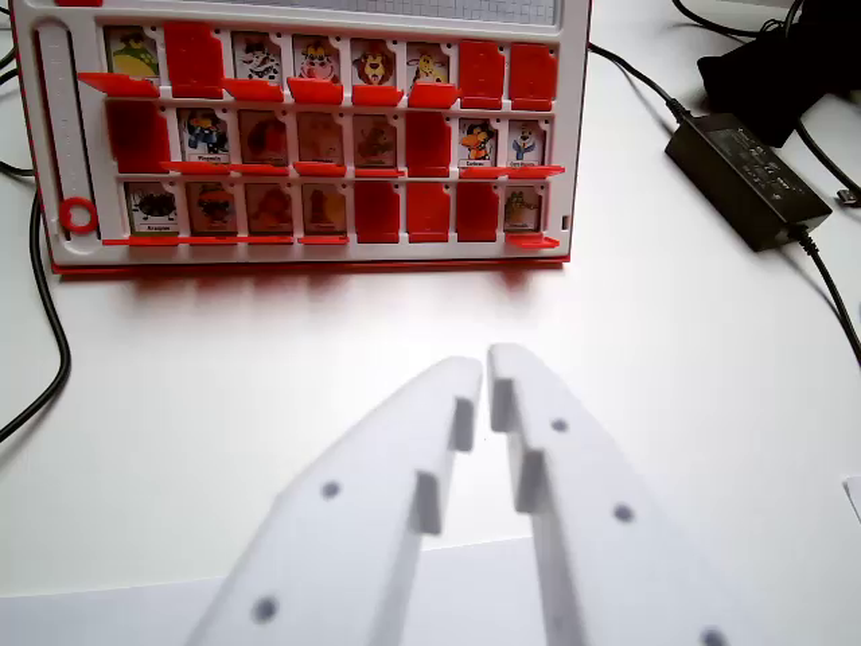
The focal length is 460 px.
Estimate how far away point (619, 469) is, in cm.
6.8
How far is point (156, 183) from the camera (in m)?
0.261
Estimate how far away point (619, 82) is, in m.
0.454
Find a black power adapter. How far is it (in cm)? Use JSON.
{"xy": [747, 175], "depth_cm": 35.2}
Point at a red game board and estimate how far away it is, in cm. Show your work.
Position in the image: (310, 128)
Endpoints: (31, 136), (577, 136)
Span in the image = 577 - 31 = 546 px
Actual span ≈ 30.4 cm
Distance from the camera = focal length * actual span / span in the image = 460 * 30.4 / 546 = 25.6 cm
